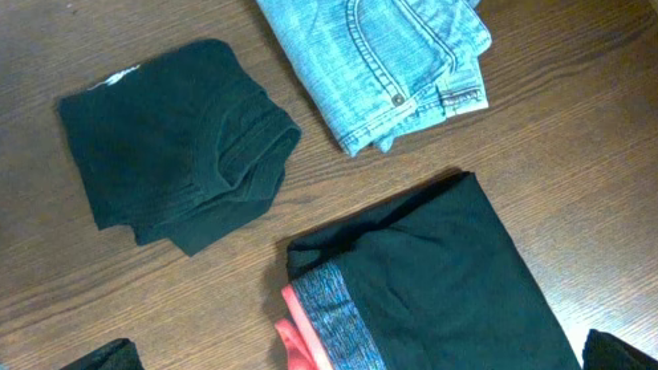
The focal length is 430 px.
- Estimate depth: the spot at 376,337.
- Depth: 30 cm.
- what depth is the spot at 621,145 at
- Its depth is about 38 cm.
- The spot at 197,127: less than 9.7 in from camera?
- No.
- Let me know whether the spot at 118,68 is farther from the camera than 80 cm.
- No.
